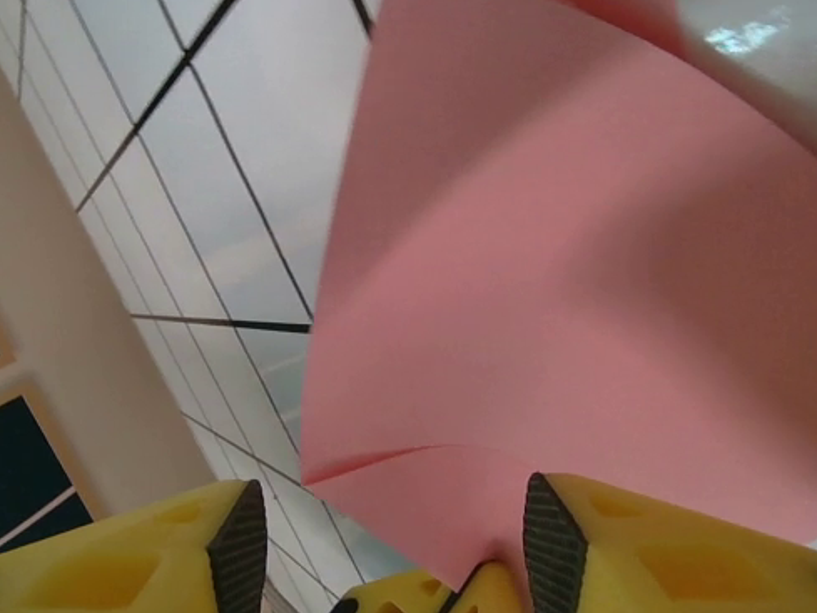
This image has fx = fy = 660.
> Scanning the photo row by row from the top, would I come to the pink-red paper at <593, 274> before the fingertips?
yes
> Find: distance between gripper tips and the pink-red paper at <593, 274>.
around 50 mm
